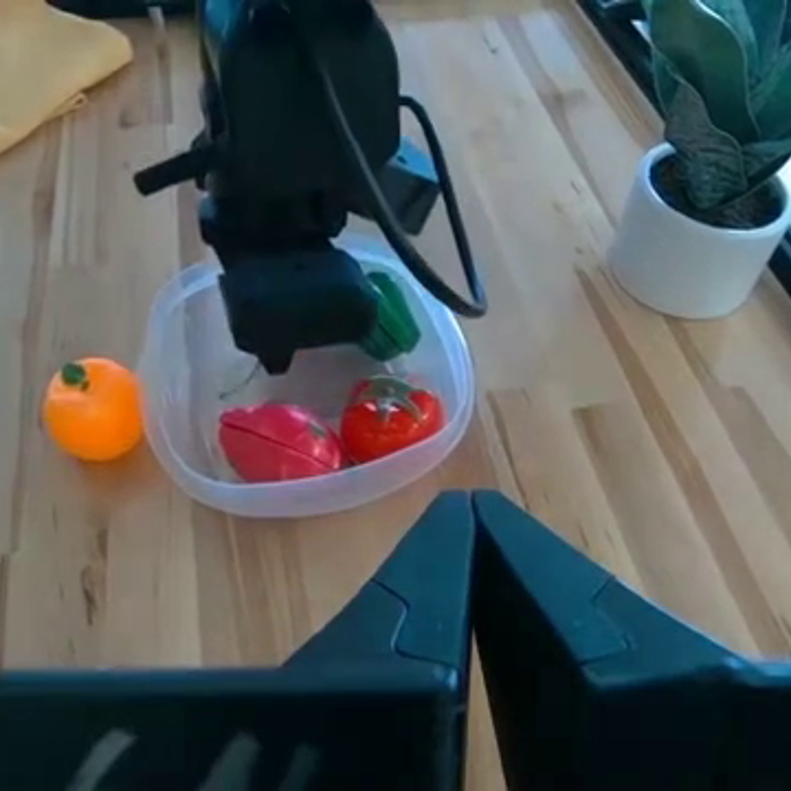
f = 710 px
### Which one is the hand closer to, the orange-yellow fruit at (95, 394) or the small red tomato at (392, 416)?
The small red tomato.

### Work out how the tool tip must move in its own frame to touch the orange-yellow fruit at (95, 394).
Left by 17.2 cm, down by 7.3 cm, forward by 25.3 cm.

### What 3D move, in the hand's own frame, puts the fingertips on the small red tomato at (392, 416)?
Left by 1.6 cm, down by 8.6 cm, forward by 25.6 cm.

